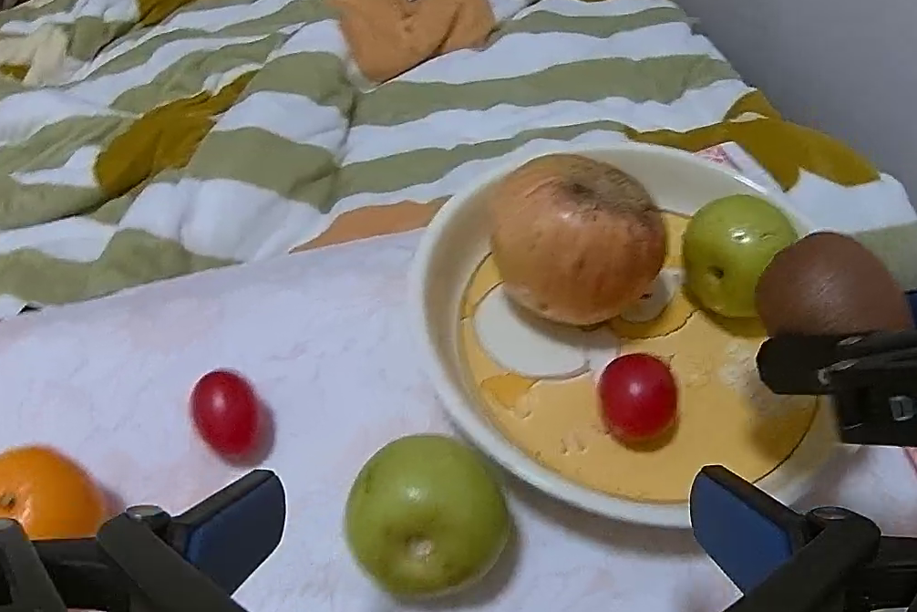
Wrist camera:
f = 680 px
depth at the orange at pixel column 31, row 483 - 19.2 centimetres
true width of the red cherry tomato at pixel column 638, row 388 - 2.9 centimetres
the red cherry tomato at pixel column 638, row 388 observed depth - 24.7 centimetres
